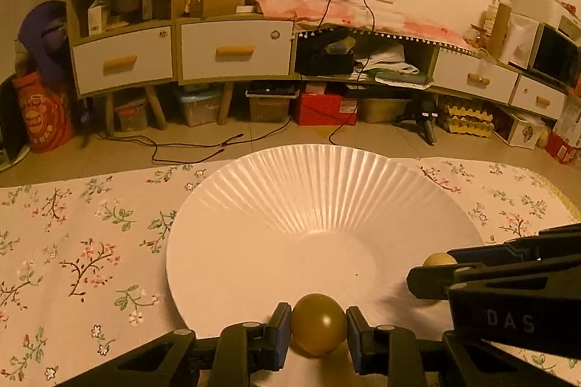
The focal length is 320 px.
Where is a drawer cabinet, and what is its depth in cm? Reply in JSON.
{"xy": [234, 49], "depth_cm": 72.4}
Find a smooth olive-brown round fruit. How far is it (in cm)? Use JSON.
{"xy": [318, 325], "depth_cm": 12.5}
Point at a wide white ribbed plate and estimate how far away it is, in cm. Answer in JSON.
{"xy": [294, 205], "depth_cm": 21.0}
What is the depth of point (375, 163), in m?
0.224
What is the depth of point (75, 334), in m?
0.134
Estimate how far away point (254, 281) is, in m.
0.167
